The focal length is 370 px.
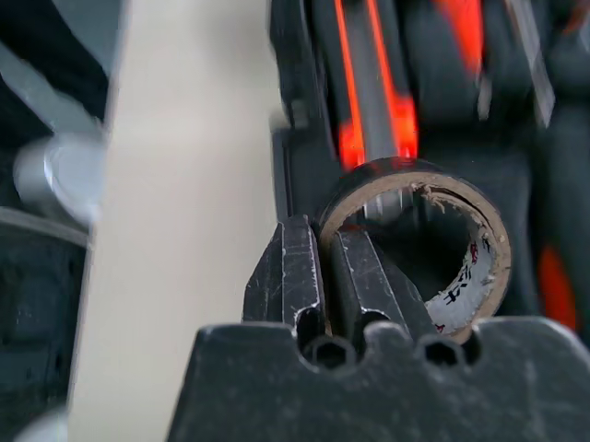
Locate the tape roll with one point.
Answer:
[420,244]

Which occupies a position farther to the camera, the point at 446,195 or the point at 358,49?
the point at 358,49

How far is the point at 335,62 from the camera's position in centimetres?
13.4

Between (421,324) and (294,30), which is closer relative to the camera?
(421,324)

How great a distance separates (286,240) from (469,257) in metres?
0.052

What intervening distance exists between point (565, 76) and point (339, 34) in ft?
0.260

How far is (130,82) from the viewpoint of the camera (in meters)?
0.184

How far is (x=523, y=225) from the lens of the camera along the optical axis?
0.112 meters

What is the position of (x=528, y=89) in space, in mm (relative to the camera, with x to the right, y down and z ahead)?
(82, -44, 126)

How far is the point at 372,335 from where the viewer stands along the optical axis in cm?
5.4

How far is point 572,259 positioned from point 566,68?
0.068 meters

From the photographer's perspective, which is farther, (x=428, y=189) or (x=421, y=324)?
(x=428, y=189)

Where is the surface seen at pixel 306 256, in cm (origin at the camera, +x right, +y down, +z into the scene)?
(0.3, 0.8, 7.2)

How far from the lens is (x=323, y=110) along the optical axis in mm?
130

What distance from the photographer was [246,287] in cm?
7.1

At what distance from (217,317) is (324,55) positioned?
0.351 feet

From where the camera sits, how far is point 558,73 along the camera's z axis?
0.407 ft

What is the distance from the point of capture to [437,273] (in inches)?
4.09
